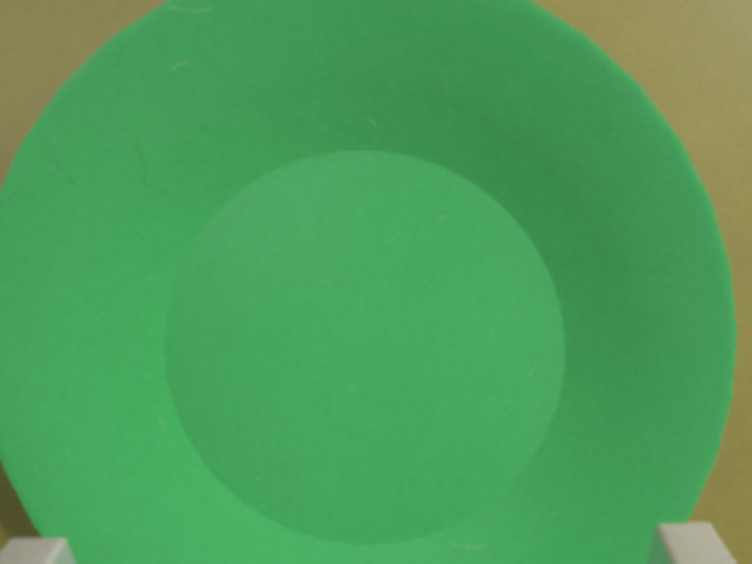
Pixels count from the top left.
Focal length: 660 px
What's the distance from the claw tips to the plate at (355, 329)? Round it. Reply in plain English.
The plate sits 13 cm from the gripper's fingertips.
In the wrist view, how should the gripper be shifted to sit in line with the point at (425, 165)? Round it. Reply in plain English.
The lateral and vertical move bringing the gripper in line with the point at (425, 165) is 1 cm right and 3 cm up.
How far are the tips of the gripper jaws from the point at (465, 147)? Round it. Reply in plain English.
The distance separating the point at (465, 147) from the fingertips is 15 cm.
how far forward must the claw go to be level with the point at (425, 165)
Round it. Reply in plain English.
The along-axis distance from the fingertips to the point at (425, 165) works out to 14 cm.
